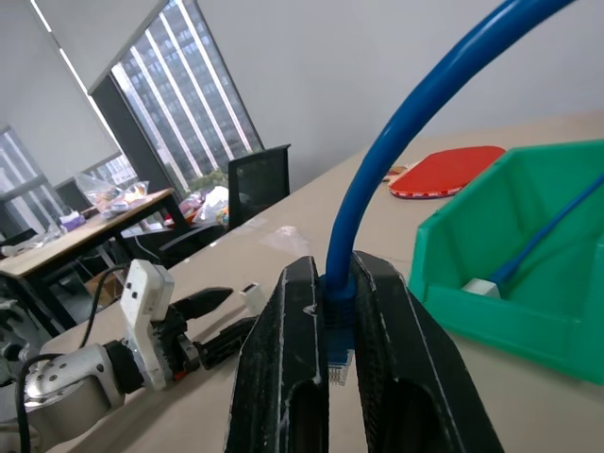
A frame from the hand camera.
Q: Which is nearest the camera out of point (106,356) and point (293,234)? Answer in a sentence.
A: That's point (106,356).
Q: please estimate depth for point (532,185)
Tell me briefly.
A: Roughly 30.9 centimetres from the viewpoint.
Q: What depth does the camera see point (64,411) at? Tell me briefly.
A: About 28.9 centimetres.
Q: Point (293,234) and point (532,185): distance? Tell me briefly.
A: About 35.1 centimetres, straight-line.
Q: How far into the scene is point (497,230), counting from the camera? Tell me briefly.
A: Approximately 29.6 centimetres.
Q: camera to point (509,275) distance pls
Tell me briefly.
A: About 27.4 centimetres from the camera.
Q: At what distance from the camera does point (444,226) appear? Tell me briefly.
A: Roughly 27.1 centimetres from the viewpoint.
